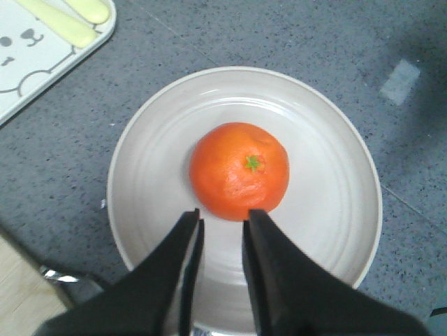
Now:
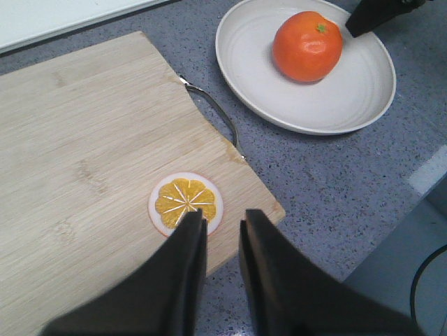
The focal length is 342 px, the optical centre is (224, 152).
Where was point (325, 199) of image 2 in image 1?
out of view
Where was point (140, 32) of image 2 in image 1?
out of view
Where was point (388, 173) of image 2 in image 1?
hidden
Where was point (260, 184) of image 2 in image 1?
out of view
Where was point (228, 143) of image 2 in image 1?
out of view
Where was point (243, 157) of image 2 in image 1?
out of view
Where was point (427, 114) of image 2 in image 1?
[420, 203]
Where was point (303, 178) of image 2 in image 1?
out of view
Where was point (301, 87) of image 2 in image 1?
hidden
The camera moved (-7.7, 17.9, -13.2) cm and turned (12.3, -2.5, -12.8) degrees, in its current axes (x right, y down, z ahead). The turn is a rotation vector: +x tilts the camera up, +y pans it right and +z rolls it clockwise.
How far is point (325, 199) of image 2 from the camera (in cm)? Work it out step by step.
Same point in image 1: out of view, so can't triangulate
Estimated depth ≈ 31.4 cm
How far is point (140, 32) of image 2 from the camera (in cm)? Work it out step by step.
Same point in image 1: out of view, so can't triangulate
Estimated depth ≈ 35.9 cm
